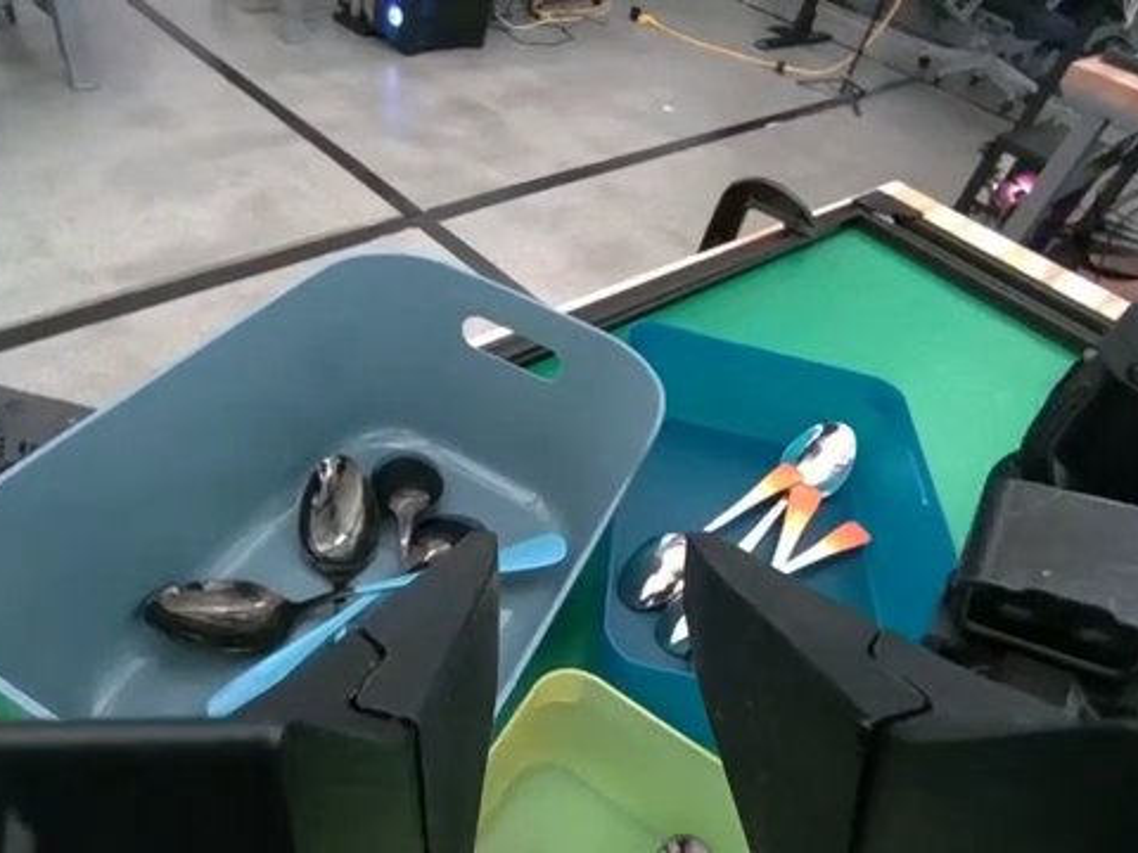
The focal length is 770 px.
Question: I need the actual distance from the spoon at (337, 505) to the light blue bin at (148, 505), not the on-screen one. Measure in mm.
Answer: It comes to 96 millimeters.

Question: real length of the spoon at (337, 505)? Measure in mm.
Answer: 68 millimeters.

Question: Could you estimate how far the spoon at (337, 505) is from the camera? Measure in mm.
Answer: Roughly 394 millimeters.

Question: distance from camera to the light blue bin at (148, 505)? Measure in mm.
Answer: Approximately 322 millimeters.

